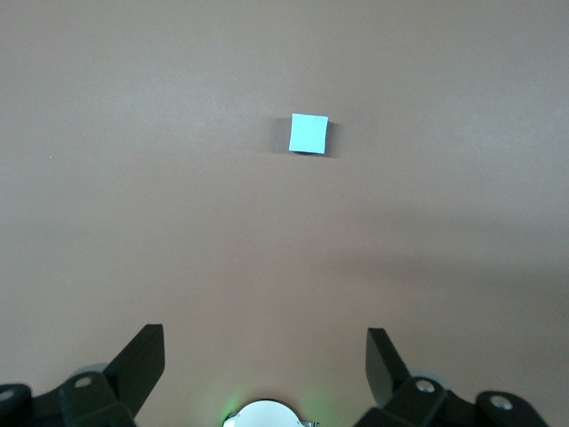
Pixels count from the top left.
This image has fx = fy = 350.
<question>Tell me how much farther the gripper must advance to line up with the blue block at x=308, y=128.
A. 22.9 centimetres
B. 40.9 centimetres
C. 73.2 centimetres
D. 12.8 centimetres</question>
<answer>B</answer>
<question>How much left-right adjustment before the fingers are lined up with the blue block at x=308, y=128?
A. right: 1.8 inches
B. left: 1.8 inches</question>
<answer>A</answer>
